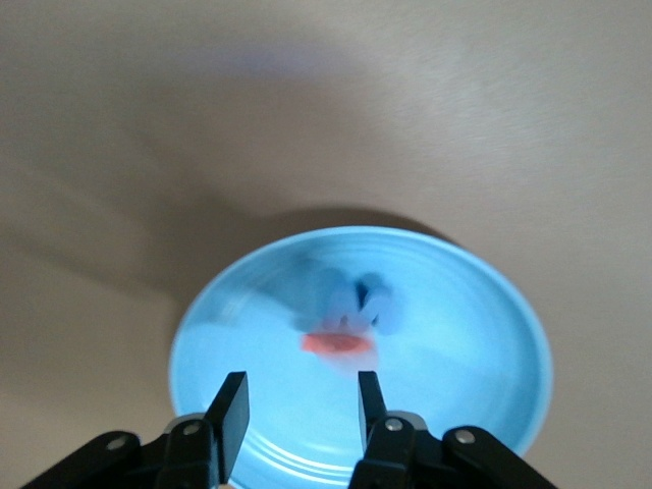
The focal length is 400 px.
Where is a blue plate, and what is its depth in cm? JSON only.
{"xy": [324, 305], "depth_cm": 20.3}
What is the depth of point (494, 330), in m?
0.206
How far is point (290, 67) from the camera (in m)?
0.169
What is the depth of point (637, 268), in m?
0.199
